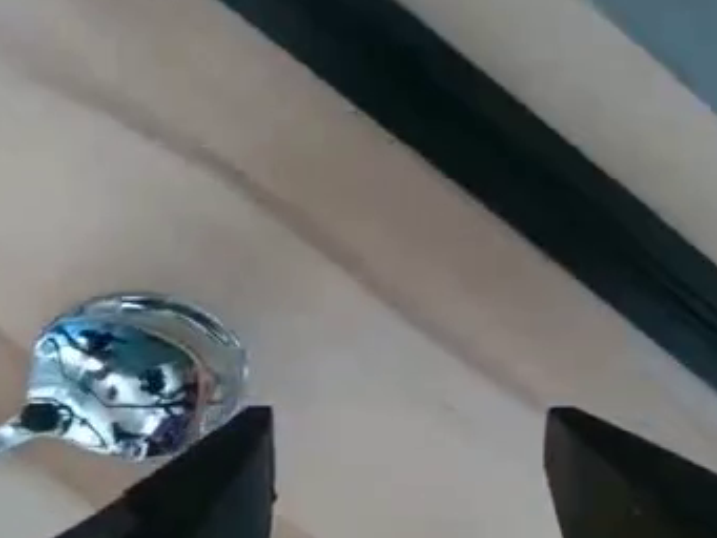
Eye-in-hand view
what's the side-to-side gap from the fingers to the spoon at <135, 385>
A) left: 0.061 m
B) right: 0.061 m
A
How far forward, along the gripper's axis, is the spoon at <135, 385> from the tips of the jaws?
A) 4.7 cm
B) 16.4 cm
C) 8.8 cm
A
